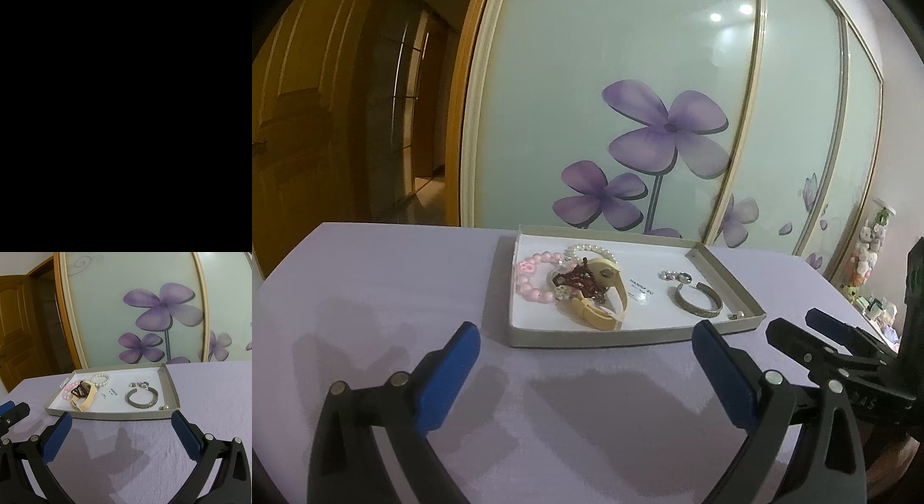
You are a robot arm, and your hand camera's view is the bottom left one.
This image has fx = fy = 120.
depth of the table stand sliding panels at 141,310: 58.2 cm.
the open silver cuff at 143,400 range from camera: 25.6 cm.
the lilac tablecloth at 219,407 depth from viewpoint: 19.1 cm.
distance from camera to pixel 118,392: 29.2 cm.
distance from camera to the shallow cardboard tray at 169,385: 26.9 cm.
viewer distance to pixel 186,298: 50.8 cm.
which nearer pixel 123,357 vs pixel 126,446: Pixel 126,446.
